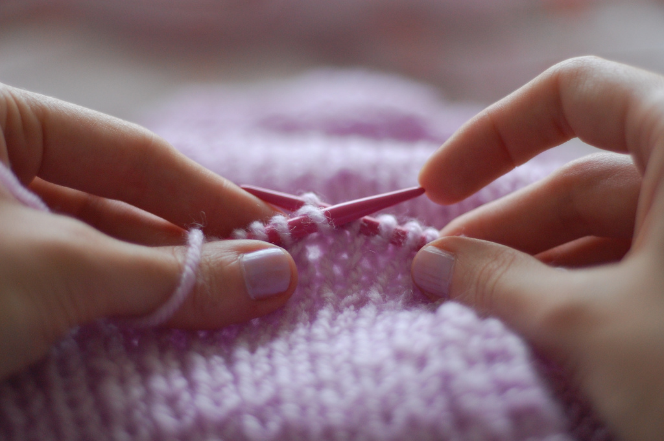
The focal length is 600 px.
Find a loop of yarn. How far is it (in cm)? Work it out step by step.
Pixel: (181, 286)
Edges: (150, 326), (202, 233)
Size in the image = √((202 − 150)² + (326 − 233)²) = 107 px
True size ≈ 3.3 cm
Depth = focal length × true size / size in the image = 600 × 3.3 / 107 = 18.5 cm
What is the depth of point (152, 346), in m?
0.192
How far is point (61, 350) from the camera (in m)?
0.185
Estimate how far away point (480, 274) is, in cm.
19.3
